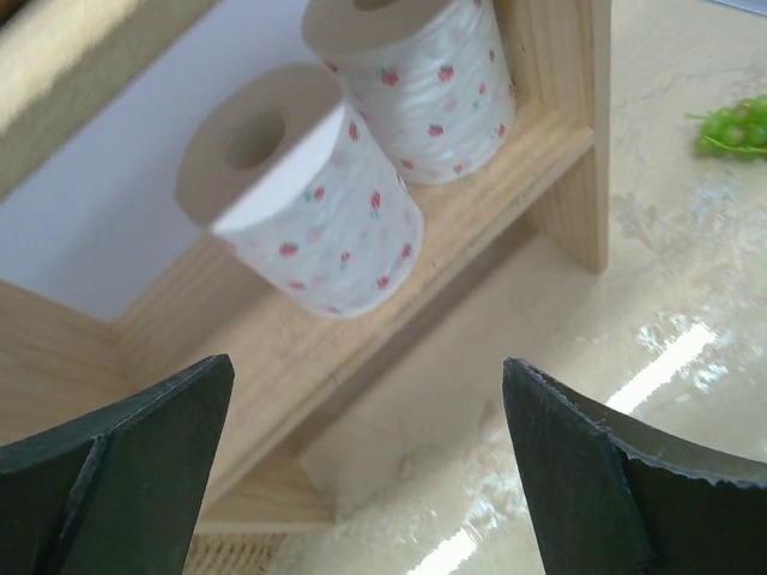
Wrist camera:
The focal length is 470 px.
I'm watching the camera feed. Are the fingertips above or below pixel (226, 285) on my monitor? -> below
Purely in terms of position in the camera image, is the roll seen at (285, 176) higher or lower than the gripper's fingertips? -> higher
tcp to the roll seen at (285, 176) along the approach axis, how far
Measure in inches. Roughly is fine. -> 4 inches
